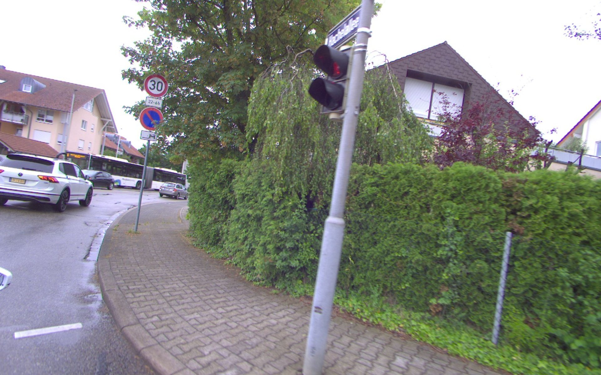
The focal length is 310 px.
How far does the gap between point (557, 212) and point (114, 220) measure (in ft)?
38.2

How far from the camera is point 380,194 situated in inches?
171

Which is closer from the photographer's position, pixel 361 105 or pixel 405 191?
pixel 361 105

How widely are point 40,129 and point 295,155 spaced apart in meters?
49.3

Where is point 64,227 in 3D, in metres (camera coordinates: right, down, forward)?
(-6.16, 0.78, 8.03)

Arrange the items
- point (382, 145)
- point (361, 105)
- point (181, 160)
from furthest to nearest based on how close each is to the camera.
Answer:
point (181, 160), point (382, 145), point (361, 105)

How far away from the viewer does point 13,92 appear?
135ft

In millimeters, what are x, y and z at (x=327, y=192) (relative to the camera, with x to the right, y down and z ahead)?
(413, -50, 4903)

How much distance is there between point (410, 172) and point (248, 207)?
9.19ft

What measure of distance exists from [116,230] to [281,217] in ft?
18.7

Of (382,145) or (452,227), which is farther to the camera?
(382,145)

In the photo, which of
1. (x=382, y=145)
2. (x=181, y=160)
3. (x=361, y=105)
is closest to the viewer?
(x=361, y=105)

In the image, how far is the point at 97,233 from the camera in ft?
25.9

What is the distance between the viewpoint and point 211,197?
23.2ft

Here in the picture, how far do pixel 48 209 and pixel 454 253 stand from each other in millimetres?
12599

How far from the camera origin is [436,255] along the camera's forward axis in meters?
3.73

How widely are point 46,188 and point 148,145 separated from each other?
309cm

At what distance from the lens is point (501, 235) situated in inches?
138

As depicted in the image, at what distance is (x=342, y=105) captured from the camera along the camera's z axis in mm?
2581

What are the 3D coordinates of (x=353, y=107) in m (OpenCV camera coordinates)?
(0.42, -0.69, 2.50)

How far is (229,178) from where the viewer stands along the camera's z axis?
20.8 feet

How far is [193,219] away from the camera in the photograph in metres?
8.15

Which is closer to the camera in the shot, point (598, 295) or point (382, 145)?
point (598, 295)
